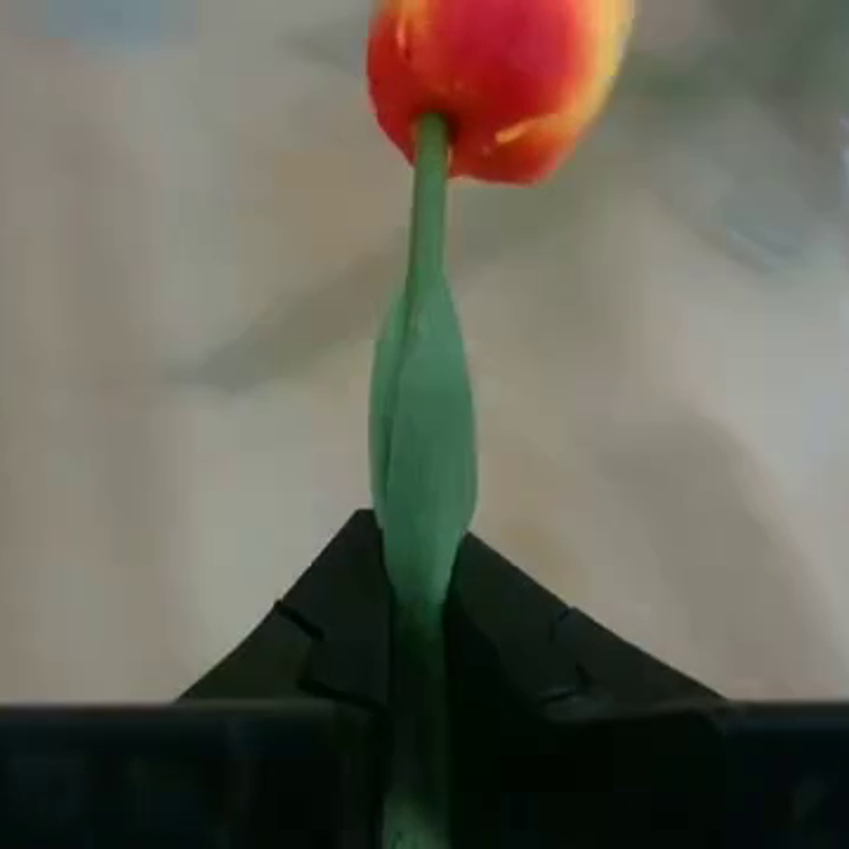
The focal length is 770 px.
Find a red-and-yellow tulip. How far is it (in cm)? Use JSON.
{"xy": [503, 81], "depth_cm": 9.5}
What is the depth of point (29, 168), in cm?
25.9
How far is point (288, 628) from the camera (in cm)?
7.1
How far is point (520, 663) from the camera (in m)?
0.06
